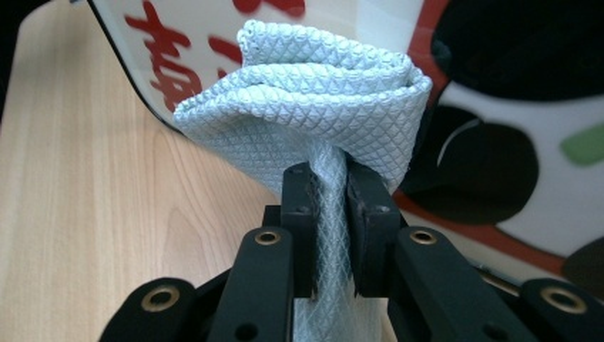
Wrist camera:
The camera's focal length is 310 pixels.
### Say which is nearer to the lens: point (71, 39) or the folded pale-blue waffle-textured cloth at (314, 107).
The folded pale-blue waffle-textured cloth at (314, 107).

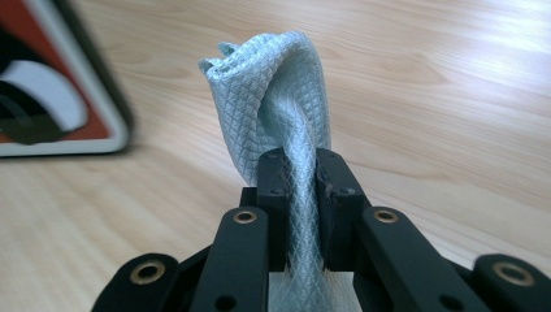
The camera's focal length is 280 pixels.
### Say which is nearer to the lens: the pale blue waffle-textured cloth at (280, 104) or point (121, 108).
The pale blue waffle-textured cloth at (280, 104).

